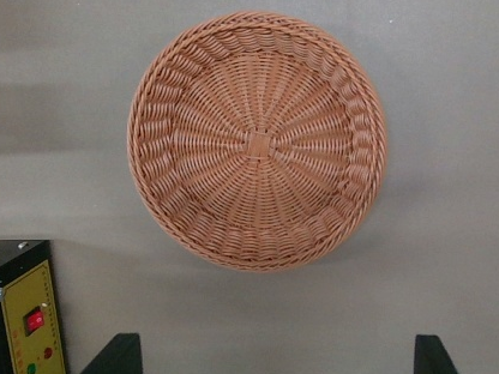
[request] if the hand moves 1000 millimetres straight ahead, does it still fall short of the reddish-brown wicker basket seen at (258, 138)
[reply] no
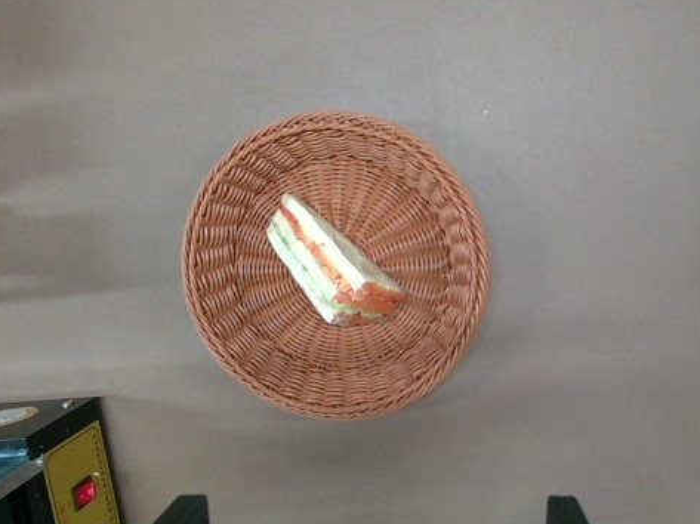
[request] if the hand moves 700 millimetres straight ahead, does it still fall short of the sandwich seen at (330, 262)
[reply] no
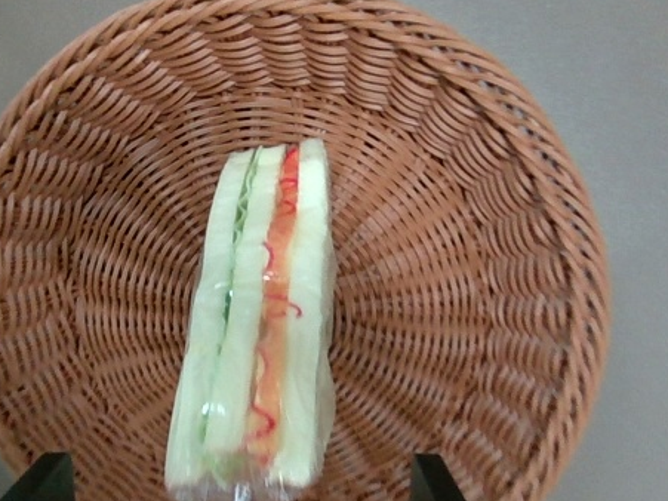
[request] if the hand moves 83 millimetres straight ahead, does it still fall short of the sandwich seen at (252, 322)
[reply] no
